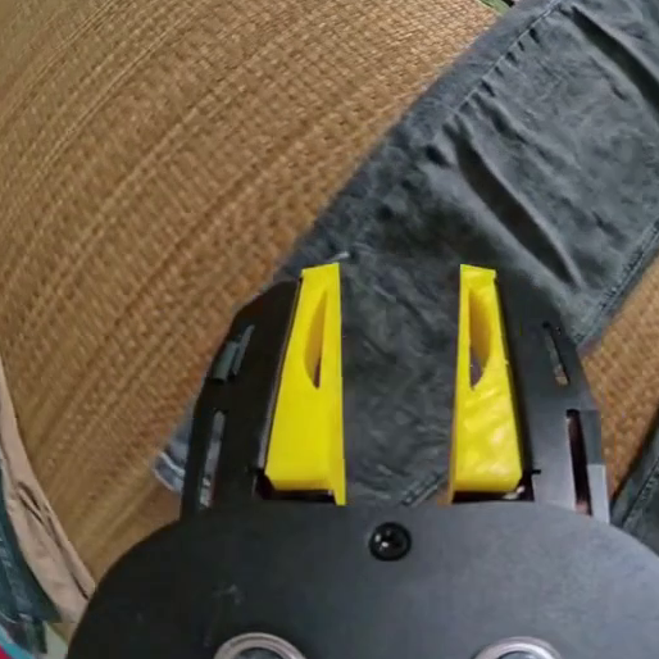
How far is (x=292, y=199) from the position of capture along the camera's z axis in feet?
0.816

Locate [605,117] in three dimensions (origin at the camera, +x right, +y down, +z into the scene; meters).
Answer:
(0.247, -0.186, 0.225)

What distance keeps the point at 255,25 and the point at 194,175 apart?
14.2cm

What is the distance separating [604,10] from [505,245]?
321mm

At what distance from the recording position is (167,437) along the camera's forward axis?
275 mm

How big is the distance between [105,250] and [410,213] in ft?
0.783

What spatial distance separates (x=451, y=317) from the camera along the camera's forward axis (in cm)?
24.5

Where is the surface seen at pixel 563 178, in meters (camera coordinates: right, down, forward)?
(0.185, -0.116, 0.232)

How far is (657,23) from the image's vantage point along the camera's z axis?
0.204 meters

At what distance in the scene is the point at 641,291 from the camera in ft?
0.794

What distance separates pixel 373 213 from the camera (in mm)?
242

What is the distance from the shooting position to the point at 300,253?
0.820 ft

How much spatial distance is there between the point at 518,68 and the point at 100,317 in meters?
0.402

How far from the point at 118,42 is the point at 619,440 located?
1.943 ft

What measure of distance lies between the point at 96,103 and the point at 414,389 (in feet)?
1.179

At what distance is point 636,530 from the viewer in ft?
0.829

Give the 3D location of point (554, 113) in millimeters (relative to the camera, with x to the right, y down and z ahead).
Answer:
(185, -178, 227)

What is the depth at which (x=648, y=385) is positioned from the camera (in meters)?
0.247
